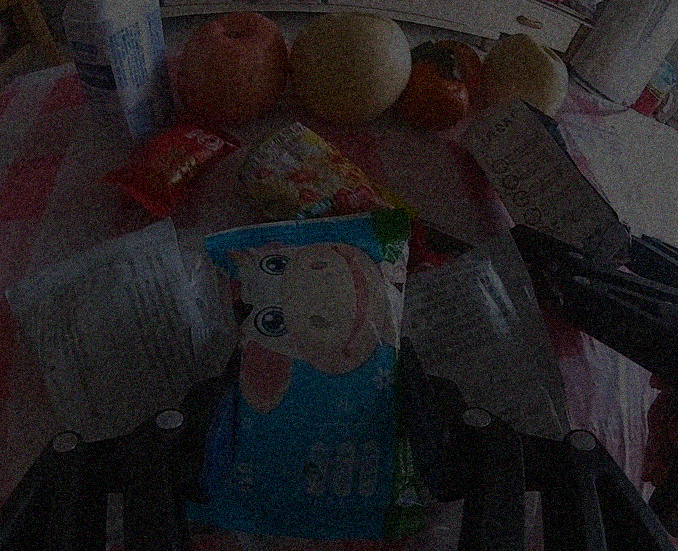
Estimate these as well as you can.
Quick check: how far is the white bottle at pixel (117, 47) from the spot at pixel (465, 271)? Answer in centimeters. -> ~20 cm
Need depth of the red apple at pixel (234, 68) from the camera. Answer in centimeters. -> ~18 cm
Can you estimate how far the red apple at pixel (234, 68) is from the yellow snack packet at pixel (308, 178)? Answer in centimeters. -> ~9 cm
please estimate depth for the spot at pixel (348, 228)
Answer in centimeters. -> ~13 cm
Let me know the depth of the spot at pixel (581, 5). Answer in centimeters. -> ~95 cm
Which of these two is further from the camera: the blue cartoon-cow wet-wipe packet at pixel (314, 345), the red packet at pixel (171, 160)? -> the red packet
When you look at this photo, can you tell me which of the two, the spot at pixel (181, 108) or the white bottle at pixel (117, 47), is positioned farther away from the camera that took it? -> the spot at pixel (181, 108)
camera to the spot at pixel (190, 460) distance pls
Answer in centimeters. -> ~7 cm
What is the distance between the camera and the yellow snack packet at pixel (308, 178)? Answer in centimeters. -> ~17 cm
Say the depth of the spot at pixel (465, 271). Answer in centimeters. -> ~14 cm
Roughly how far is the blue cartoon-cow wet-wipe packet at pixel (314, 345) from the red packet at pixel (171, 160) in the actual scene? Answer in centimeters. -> ~14 cm
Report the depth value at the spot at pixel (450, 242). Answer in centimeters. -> ~19 cm
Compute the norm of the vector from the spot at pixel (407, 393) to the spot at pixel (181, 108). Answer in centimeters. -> ~24 cm
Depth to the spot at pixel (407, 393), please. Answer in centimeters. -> ~10 cm
